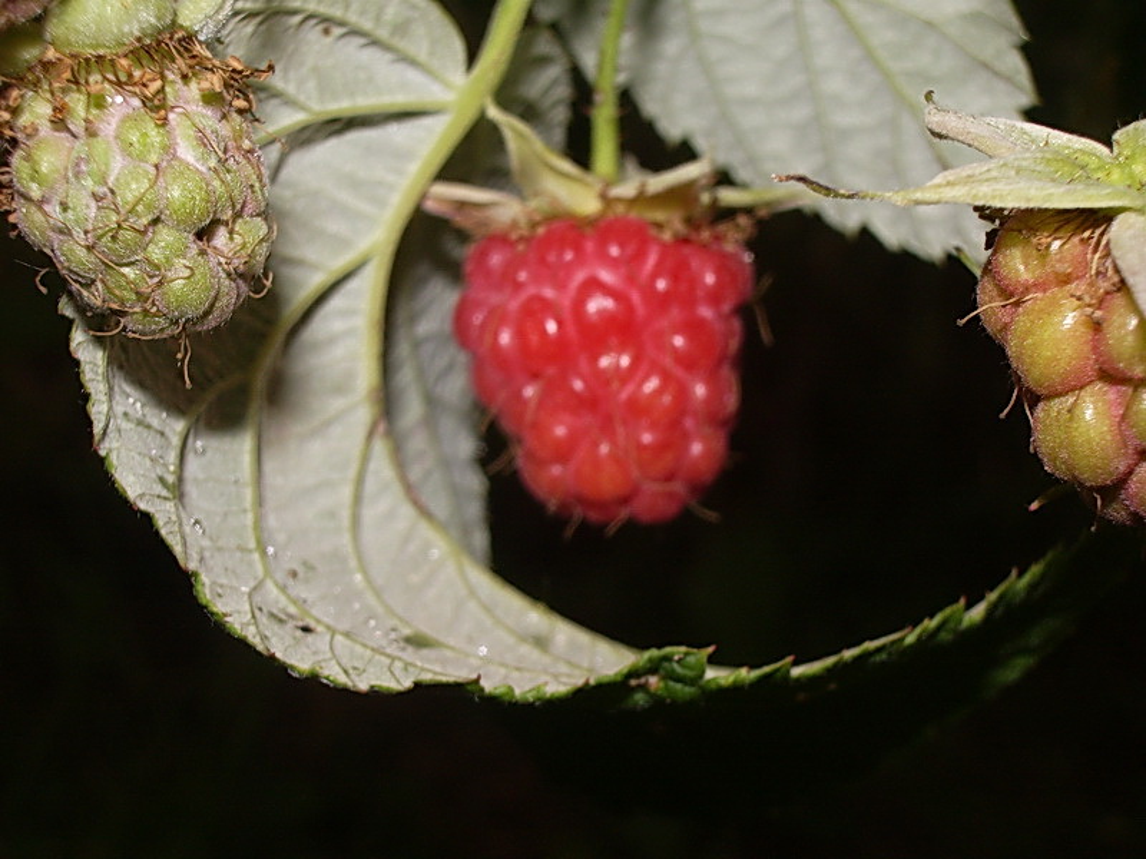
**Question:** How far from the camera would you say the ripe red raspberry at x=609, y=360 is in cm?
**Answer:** 11.8

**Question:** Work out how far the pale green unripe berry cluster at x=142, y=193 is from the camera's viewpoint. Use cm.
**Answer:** 8.6

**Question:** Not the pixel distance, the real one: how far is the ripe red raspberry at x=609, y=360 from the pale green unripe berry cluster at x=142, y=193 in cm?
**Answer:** 3.9

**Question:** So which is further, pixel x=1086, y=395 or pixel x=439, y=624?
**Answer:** pixel x=439, y=624

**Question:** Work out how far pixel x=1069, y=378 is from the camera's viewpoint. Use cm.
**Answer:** 8.6

